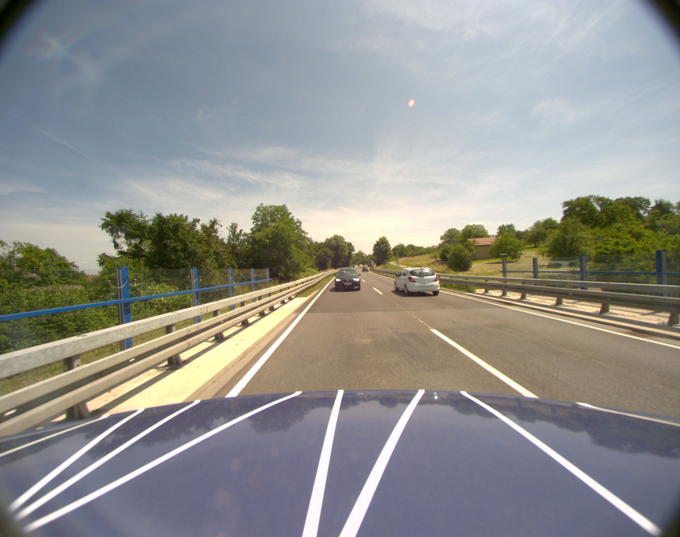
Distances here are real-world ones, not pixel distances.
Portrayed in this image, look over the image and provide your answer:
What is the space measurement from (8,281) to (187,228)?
1247cm

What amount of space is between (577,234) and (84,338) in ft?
198

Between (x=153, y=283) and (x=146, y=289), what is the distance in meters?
0.73

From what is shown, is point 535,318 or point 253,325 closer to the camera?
point 253,325

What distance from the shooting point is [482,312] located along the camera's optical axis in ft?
29.5

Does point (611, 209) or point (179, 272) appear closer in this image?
point (179, 272)

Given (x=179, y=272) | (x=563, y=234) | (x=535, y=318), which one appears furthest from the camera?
(x=563, y=234)

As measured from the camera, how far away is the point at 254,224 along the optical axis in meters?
37.5

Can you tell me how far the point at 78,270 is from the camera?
4973cm

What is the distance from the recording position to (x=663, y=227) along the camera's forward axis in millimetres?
45739

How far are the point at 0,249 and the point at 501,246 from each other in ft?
228

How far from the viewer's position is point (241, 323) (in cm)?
557

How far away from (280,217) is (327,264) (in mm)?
40109

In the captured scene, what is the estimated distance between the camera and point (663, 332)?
17.8 feet

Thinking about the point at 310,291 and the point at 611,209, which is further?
the point at 611,209

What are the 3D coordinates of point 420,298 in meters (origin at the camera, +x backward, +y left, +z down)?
(-10.24, -3.38, 1.17)

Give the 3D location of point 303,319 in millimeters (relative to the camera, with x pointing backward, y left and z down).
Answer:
(-8043, 1290, 1635)

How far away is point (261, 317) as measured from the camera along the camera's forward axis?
763 centimetres

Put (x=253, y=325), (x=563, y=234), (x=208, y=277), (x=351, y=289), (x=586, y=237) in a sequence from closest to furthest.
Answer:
(x=253, y=325), (x=351, y=289), (x=208, y=277), (x=563, y=234), (x=586, y=237)

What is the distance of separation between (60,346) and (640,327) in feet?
68.2

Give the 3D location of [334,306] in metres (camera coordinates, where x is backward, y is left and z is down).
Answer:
(-10.19, 0.27, 1.53)

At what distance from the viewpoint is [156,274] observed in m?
19.4

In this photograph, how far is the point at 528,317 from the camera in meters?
7.96
